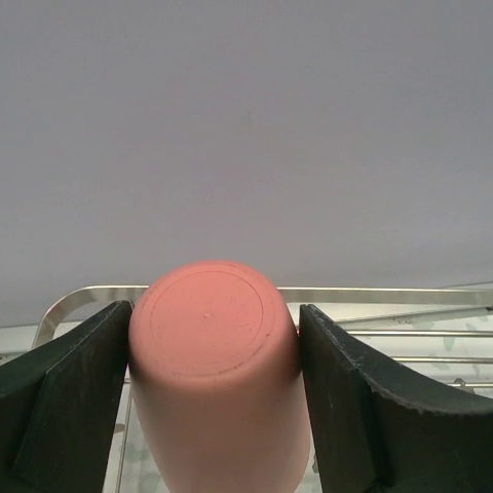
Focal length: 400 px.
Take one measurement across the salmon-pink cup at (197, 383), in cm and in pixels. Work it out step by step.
Real size ≈ 5.4 cm
Edge pixels: (134, 393), (298, 369)
Size in the image = √((298 − 134)² + (393 − 369)²) = 166 px
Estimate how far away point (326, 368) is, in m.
0.108
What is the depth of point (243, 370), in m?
0.117
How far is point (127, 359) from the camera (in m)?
0.140
